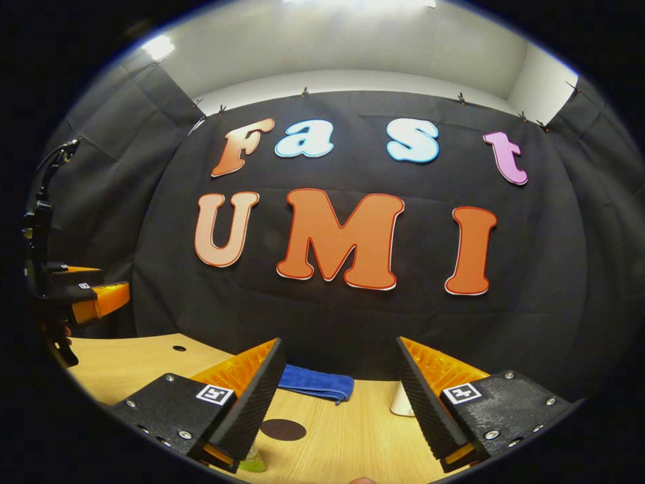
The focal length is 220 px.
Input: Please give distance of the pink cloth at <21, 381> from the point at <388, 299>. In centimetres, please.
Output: not in frame
